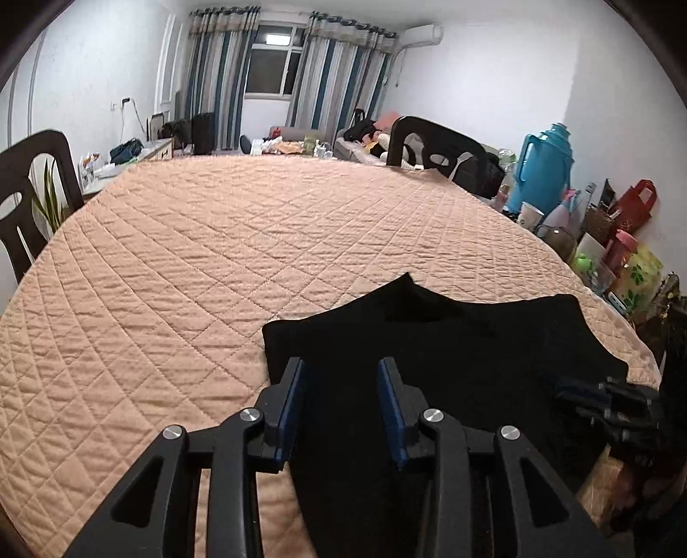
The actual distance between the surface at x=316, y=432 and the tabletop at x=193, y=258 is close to 198 mm.
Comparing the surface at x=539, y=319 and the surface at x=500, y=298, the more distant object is the surface at x=500, y=298.
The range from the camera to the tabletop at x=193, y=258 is 229 mm.
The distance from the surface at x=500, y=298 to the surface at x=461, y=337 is 142 mm.
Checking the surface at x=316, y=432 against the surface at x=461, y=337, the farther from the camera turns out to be the surface at x=461, y=337.
